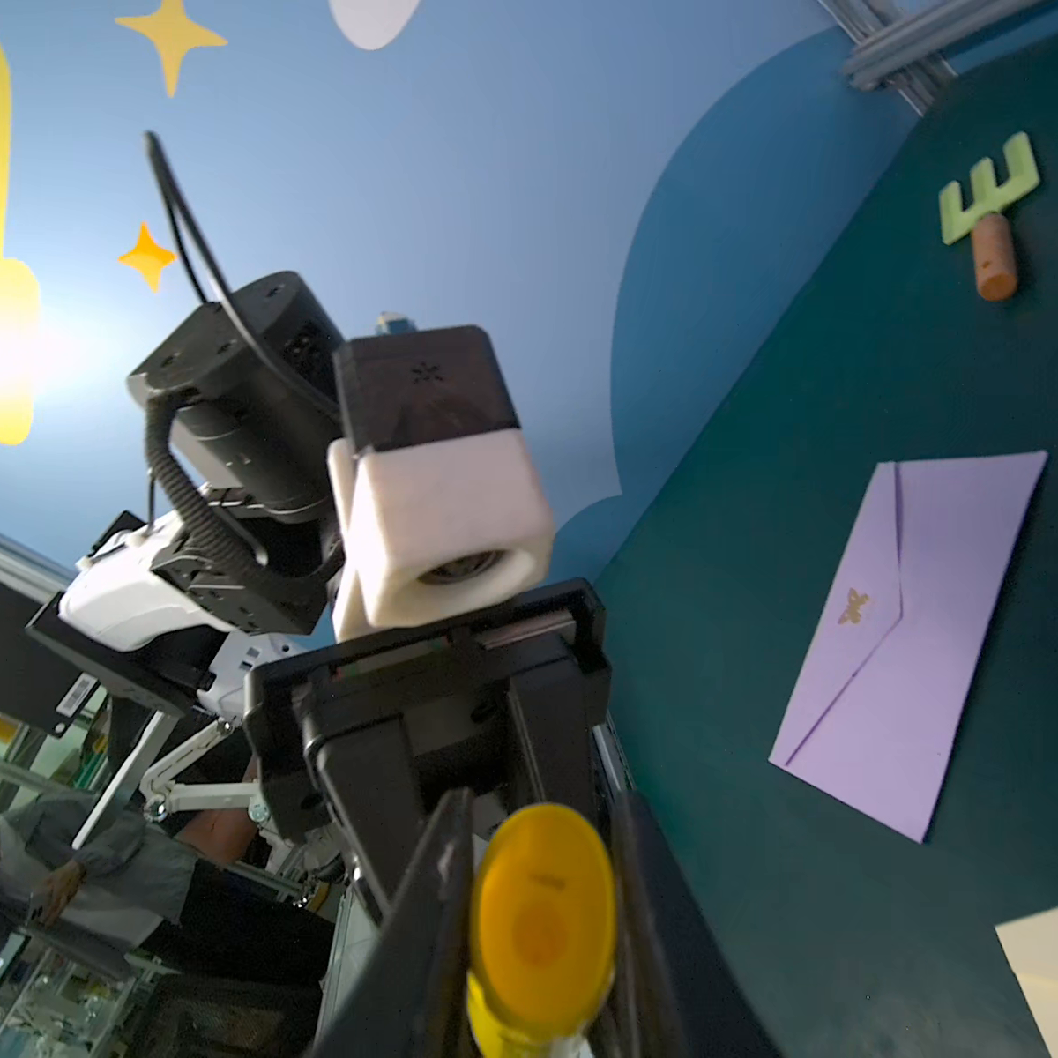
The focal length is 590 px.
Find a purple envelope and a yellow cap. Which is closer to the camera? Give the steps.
Purple envelope: pixel (868, 729), depth ≈ 35.4 cm
Yellow cap: pixel (545, 920), depth ≈ 7.8 cm
Depths: 7.8 < 35.4
Answer: yellow cap
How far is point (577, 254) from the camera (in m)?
0.661
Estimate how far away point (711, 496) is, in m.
0.631
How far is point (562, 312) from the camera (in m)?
0.678
